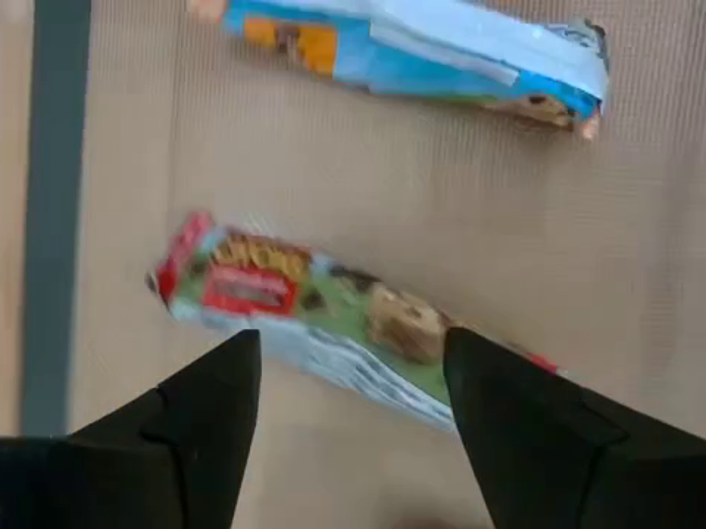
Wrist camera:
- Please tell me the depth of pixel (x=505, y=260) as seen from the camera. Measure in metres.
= 0.171
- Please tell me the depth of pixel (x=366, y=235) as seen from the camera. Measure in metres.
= 0.173
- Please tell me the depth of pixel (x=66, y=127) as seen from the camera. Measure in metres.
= 0.176
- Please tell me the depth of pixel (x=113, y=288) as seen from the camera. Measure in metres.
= 0.179
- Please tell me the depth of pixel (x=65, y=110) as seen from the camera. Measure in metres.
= 0.176
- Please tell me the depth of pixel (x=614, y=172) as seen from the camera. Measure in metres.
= 0.159
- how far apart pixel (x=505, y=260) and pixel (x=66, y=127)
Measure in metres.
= 0.172
